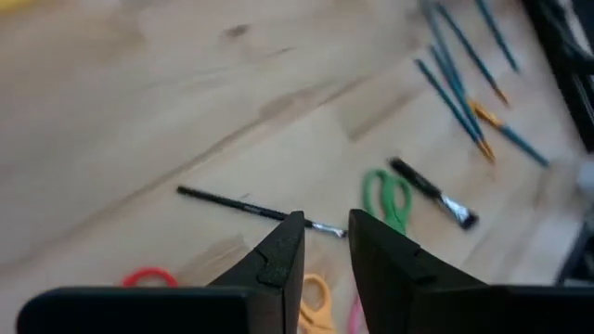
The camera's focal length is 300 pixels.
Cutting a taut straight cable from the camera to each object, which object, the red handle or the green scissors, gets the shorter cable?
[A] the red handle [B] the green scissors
[A]
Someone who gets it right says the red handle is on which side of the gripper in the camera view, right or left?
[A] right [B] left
[B]
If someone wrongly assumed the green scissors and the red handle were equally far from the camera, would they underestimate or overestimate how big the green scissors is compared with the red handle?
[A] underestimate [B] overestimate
[A]
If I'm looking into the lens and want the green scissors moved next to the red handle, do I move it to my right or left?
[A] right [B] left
[A]
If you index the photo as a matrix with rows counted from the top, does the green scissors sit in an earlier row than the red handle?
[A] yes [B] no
[A]
